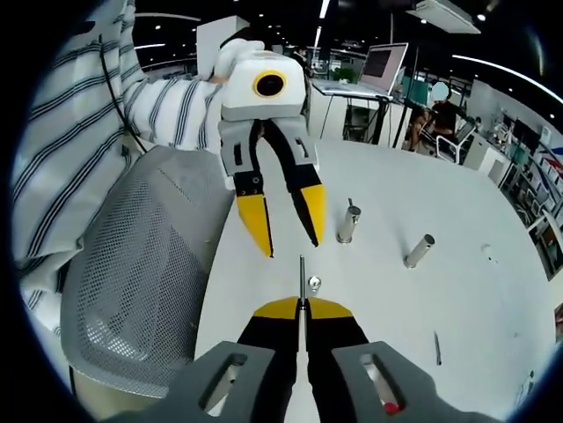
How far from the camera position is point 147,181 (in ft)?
0.692

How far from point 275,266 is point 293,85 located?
0.223m

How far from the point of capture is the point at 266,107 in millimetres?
147

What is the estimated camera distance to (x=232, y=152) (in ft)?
0.481

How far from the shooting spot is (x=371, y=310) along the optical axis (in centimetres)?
20.9

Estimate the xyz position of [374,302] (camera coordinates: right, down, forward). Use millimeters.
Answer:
(109, 117, 217)

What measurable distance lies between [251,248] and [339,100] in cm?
194.4

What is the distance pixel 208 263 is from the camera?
28.8 cm

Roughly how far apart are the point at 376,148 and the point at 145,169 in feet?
2.071

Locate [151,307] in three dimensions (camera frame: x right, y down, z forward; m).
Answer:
(-0.179, 0.116, 0.163)

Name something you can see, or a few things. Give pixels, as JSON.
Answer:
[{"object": "mesh chair", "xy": [133, 291]}, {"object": "cotter pin", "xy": [302, 280]}]

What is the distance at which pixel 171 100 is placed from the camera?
18.8 cm

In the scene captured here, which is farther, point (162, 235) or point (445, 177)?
point (445, 177)

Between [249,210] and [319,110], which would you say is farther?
[319,110]

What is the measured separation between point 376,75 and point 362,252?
2.410ft

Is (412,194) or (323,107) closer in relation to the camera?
(412,194)

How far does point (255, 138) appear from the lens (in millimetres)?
165

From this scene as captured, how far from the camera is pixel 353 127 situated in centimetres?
230.5
